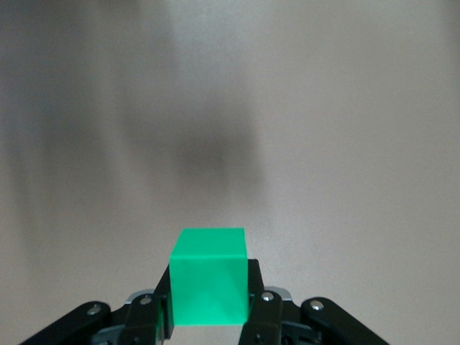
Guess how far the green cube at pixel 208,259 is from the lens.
Approx. 0.125 metres.

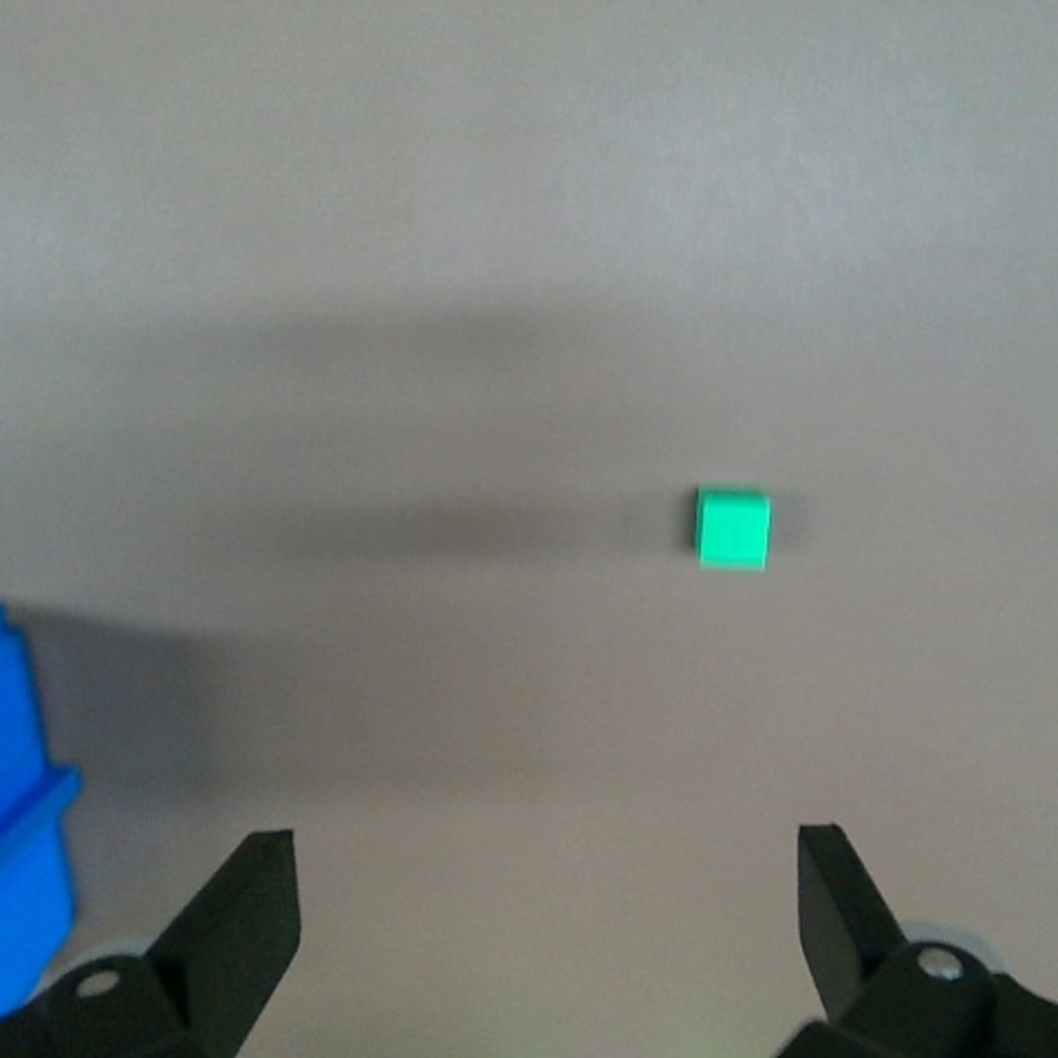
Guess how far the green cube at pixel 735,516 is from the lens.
Approx. 0.455 metres.

